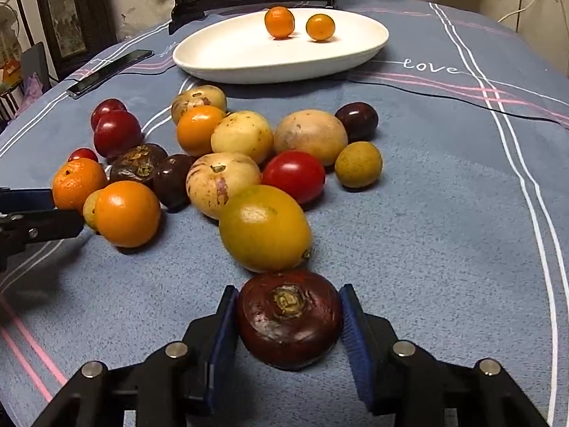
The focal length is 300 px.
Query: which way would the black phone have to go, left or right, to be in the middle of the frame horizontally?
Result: Right
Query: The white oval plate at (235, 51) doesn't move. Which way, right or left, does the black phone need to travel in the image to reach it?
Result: Right
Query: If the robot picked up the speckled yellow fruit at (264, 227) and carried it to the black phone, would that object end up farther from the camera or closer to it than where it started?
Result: Farther
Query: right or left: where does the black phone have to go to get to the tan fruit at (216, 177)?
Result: Right
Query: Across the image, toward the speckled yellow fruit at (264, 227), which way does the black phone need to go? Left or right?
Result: Right
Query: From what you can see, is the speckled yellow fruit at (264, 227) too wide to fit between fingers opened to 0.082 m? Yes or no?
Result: No
